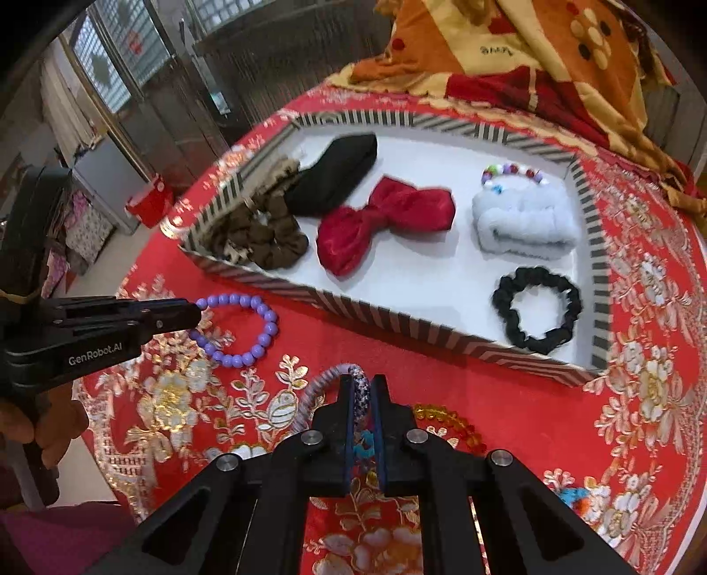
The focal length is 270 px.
Give a pixel on the tray, and its distance along the optical axis in millimetres. (397,316), 140mm
For this photo, is the point at (522,433) or the black fabric scrunchie at (536,309) closer to the camera? point at (522,433)
